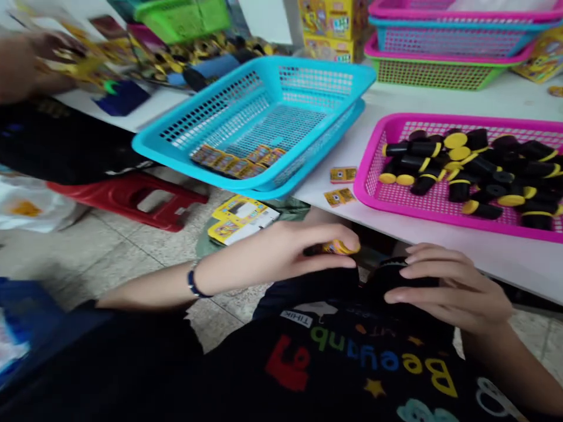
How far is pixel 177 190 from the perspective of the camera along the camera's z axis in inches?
52.23

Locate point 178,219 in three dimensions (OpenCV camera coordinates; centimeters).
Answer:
(-67.3, 7.8, 145.5)

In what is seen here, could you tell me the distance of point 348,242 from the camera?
167 mm

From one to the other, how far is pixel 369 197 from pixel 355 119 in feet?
0.751

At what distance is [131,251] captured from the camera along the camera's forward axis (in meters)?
1.495

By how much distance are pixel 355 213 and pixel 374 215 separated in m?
0.033

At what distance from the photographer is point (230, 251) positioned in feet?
0.609

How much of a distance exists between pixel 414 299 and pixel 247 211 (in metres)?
0.813

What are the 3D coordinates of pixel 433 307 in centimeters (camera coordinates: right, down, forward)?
(14.1, 12.0, 14.7)

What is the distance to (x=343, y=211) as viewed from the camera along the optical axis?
0.329 meters

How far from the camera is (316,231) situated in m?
0.157

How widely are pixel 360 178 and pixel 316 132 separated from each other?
0.336 feet

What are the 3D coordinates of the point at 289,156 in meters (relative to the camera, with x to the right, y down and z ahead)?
(0.011, -0.087, 0.230)

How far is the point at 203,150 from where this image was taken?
373 millimetres

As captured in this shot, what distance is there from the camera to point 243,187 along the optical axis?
0.748ft

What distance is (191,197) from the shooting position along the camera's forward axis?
141.5cm

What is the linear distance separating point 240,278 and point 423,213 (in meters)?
0.229
